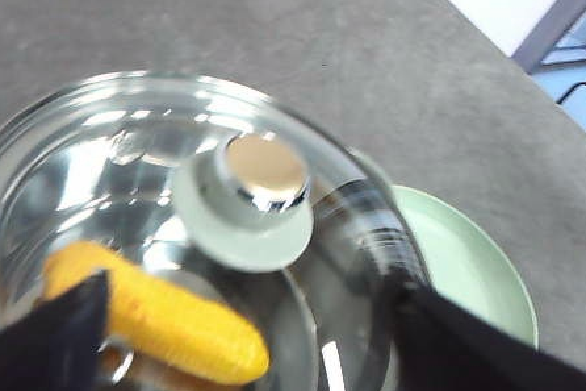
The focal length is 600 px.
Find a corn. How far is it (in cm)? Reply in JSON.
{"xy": [166, 323], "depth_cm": 29.8}
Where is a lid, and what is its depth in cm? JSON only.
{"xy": [239, 204], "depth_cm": 25.1}
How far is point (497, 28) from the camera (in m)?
1.440
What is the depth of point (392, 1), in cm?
91.9
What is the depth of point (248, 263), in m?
0.254
